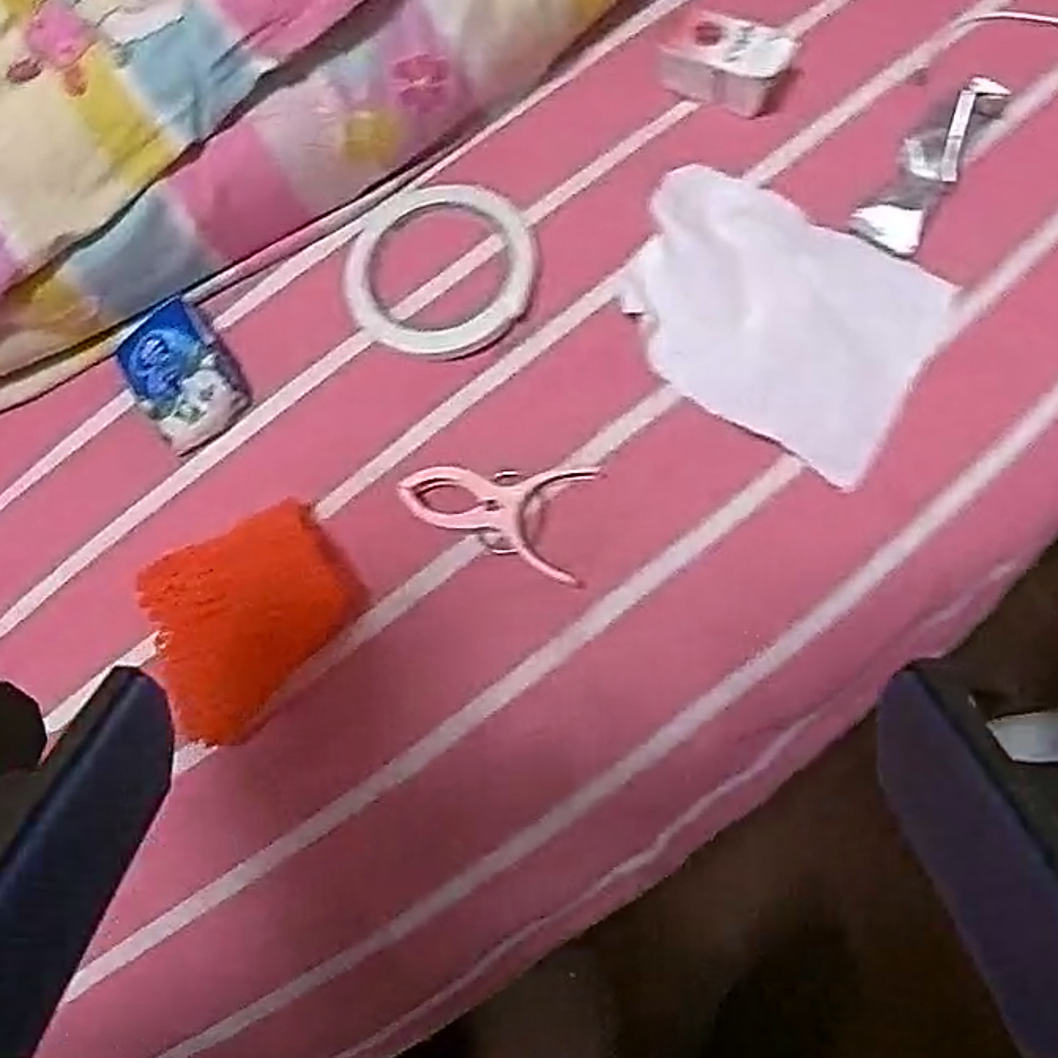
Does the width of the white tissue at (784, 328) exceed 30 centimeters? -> no
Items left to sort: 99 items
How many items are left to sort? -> There are 99 items left to sort.
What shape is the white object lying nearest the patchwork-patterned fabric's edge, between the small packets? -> A round, hollow ring
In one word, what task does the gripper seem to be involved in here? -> Tidying
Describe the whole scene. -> Several small items are spread over a pink surface with white stripes, including a ring, a clip, a blue packet and pieces of orange and white cloth. A colourful patchwork-patterned fabric lies in the upper left corner. Two dark gripper jaws reach in from the lower left and lower right.
